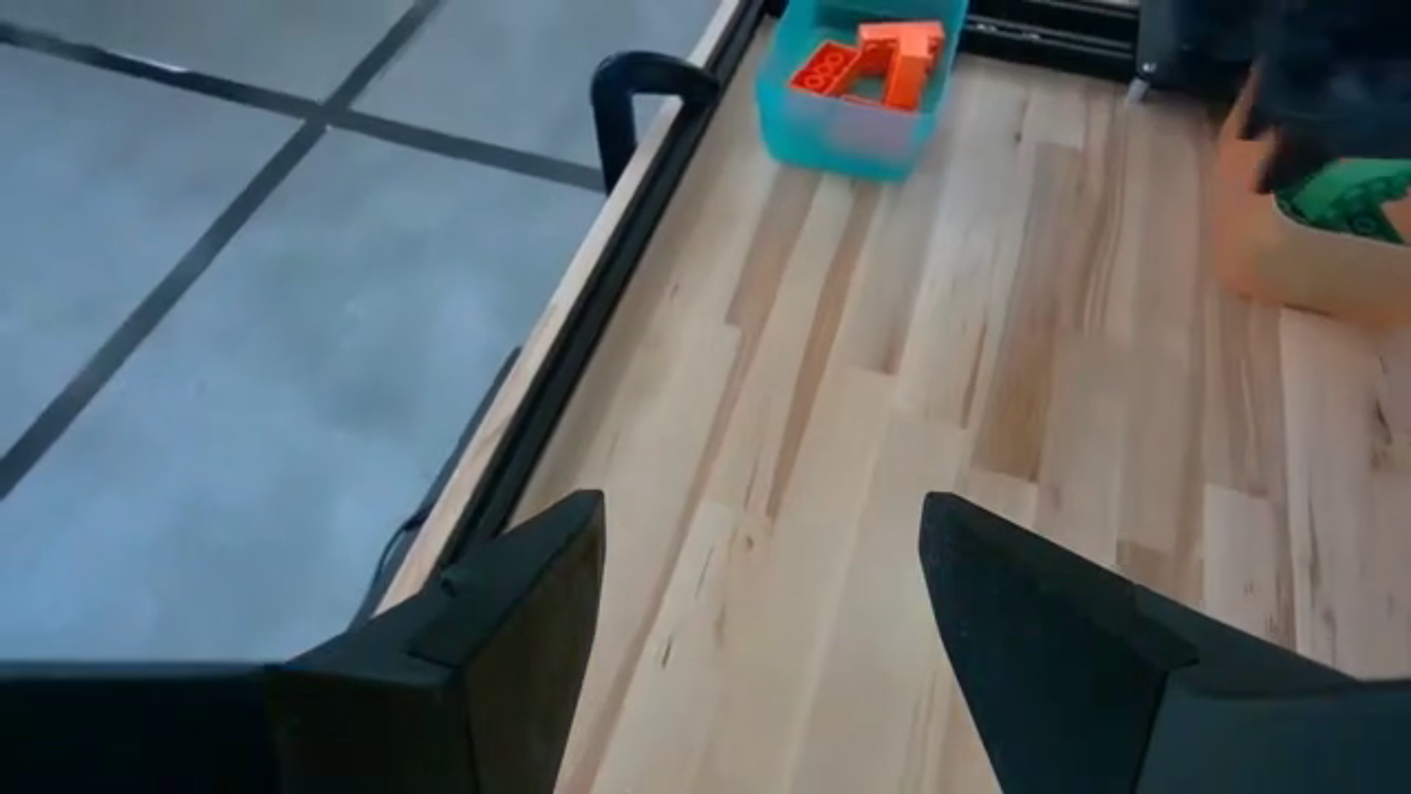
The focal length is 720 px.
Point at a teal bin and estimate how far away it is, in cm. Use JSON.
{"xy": [830, 133], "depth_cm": 50.2}
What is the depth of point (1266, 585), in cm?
37.3
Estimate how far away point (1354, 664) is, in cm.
35.2
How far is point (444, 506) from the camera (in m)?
0.395
